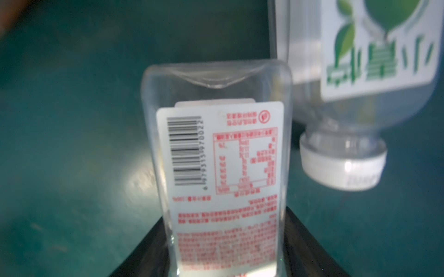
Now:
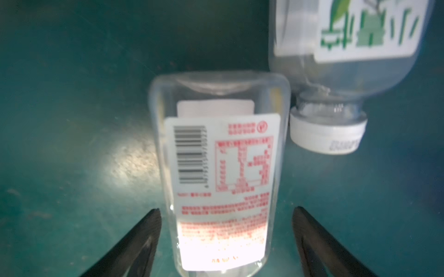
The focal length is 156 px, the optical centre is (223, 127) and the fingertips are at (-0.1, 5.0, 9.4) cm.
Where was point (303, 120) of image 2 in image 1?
[316, 153]
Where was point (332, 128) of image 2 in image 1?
[348, 162]
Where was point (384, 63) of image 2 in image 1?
[400, 93]
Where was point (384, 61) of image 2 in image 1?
[399, 91]
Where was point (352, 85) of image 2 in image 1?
[364, 118]
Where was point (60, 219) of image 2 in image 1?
[77, 253]
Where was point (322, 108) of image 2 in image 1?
[334, 142]
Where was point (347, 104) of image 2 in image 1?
[362, 137]
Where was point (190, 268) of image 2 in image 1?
out of view
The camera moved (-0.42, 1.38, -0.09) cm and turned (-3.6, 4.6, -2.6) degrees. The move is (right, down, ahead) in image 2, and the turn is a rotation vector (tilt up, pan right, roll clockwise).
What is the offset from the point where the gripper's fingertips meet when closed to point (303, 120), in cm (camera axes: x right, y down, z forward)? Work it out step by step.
Same point in image 1: (316, 153)
Lens distortion: small, but non-square pixels can throw off triangulation
Depth by eye ~ 9.6 cm
Right of the camera = (x - centre x) * depth / focal length = (303 - 223) * 9.6 / 156 = 4.9 cm
Down from the camera = (y - centre y) * depth / focal length = (120 - 127) * 9.6 / 156 = -0.4 cm
From the fingertips = (right, down, depth) - fingertips = (4.9, -0.4, 9.6) - (-0.1, 5.0, 9.4) = (5.0, -5.4, 0.2) cm
Is that point where the fingertips would close? no
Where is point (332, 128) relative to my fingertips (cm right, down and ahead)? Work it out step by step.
Same point in image 1: (348, 162)
Lens distortion: small
Without the rotation = (348, 162) rotated by (3.6, -4.6, 2.6) degrees = (326, 155)
Disparity in y = 155 - 128 = 27 px
Pixels from centre = 155 - 127 = 28 px
Depth = (focal length * move down - pixels from centre * move ahead) / disparity = (156 * 1.38 - 28 * (-0.09)) / 27 = (215.28 - (-2.52)) / 27 = 217.8 / 27 = 8.1 cm
Right of the camera = (x - centre x) * depth / focal length = (332 - 223) * 8.1 / 156 = 5.7 cm
Down from the camera = (y - centre y) * depth / focal length = (128 - 127) * 8.1 / 156 = 0.1 cm
From the fingertips = (right, down, depth) - fingertips = (5.7, 0.1, 8.1) - (-0.1, 5.0, 9.4) = (5.8, -4.9, -1.3) cm
Is that point where the fingertips would close? no
